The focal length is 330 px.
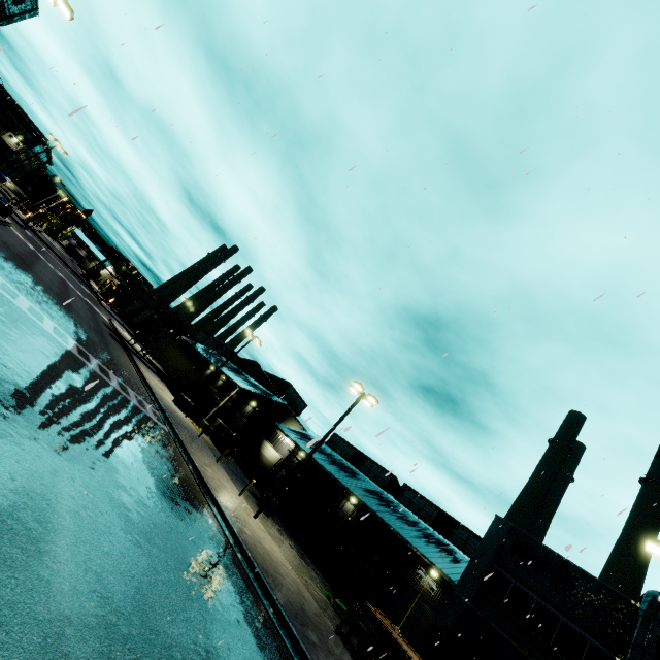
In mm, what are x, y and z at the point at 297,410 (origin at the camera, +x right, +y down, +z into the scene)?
(-4387, 10932, 44562)

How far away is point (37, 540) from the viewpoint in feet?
16.6

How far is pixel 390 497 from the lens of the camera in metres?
31.7

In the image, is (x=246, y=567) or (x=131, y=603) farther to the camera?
(x=246, y=567)

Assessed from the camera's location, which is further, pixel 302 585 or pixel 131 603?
pixel 302 585

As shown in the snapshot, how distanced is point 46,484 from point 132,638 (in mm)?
3249

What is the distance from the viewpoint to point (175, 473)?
1402 cm

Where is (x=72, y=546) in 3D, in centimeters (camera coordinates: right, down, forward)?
(-436, 366, 559)

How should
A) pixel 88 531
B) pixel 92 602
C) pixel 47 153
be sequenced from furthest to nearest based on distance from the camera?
pixel 47 153
pixel 88 531
pixel 92 602

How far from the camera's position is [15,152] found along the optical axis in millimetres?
69625

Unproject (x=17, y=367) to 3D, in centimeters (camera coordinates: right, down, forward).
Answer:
(-889, 107, 938)

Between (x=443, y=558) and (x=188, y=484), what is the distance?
1915 centimetres

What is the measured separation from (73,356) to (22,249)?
24.3 meters

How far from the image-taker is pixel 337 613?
1756cm

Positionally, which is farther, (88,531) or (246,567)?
(246,567)

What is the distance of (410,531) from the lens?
2516 cm

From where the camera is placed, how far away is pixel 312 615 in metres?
13.0

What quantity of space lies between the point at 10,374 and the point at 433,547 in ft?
88.3

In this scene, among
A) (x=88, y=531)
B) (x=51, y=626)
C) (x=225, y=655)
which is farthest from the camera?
(x=225, y=655)

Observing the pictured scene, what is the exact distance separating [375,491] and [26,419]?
2942 cm

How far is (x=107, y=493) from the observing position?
314 inches

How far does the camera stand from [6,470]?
225 inches

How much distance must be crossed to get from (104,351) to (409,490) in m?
30.9
